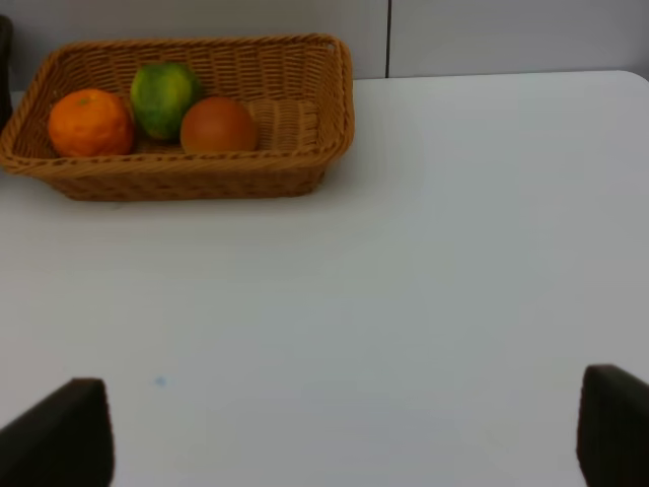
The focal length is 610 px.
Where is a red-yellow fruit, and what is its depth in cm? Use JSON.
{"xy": [217, 126], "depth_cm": 51.0}
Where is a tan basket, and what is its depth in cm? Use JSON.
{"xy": [291, 80], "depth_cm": 62.4}
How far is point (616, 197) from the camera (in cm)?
52.5
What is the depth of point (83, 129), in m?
0.510
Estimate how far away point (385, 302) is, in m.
0.459
